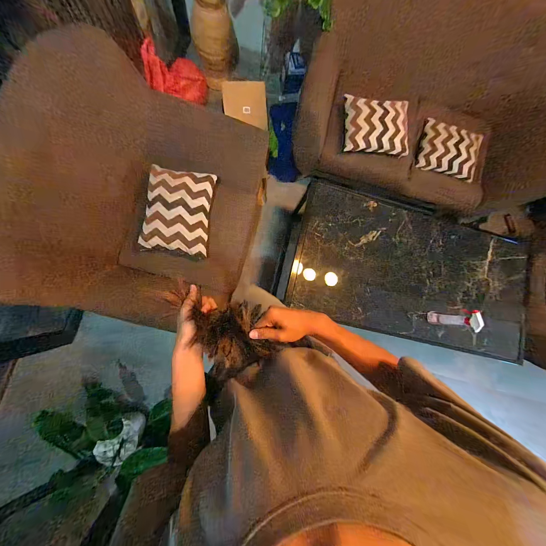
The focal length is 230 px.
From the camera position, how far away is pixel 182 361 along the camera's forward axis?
44.2cm

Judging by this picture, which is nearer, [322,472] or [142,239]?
[322,472]

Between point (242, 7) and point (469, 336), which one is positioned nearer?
point (469, 336)

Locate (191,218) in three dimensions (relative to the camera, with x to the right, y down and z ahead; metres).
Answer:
(-0.329, -0.219, 0.944)

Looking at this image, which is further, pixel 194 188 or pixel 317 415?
pixel 194 188

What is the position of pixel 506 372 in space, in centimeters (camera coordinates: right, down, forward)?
(99.7, 42.5, 100.1)

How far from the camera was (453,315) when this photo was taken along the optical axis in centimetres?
102.9

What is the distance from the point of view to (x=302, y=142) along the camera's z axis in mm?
1334

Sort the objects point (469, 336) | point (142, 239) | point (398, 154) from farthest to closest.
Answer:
point (398, 154) → point (469, 336) → point (142, 239)

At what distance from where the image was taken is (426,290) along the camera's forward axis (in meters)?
1.14

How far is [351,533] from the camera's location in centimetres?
15.5

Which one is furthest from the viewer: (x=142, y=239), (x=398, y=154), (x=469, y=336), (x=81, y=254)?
(x=398, y=154)

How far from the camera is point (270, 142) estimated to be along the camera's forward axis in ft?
4.59

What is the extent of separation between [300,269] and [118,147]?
83.9 centimetres

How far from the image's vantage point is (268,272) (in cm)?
151.2

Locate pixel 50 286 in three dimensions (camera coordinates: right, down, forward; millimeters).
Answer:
(-669, 40, 704)

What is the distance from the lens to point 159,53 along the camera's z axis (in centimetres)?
155.8

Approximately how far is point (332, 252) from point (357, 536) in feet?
3.38

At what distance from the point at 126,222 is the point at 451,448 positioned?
3.547ft

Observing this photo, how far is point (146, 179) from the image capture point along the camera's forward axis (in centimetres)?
96.8

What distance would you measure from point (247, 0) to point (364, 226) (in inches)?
54.54

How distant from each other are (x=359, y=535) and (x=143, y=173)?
1.13 meters

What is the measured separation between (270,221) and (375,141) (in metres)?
0.74
